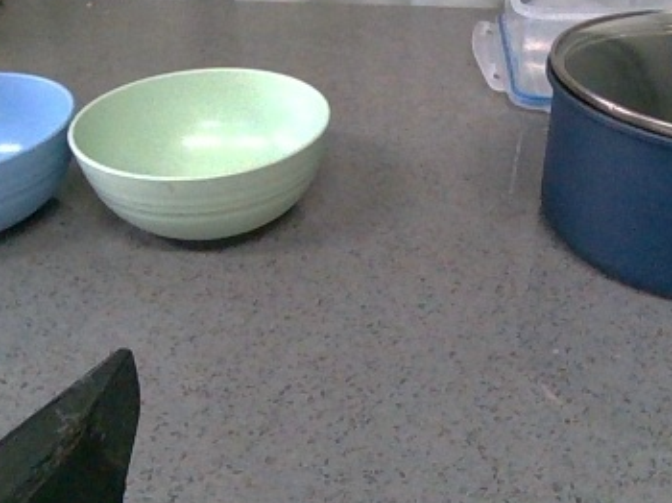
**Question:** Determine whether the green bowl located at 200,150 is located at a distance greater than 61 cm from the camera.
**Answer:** no

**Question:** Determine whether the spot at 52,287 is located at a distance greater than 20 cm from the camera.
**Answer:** yes

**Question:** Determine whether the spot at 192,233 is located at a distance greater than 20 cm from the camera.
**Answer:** yes

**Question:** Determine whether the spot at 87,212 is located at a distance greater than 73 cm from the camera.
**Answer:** no

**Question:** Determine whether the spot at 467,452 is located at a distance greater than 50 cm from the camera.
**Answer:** no

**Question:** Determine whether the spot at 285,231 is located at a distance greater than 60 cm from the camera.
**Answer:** no

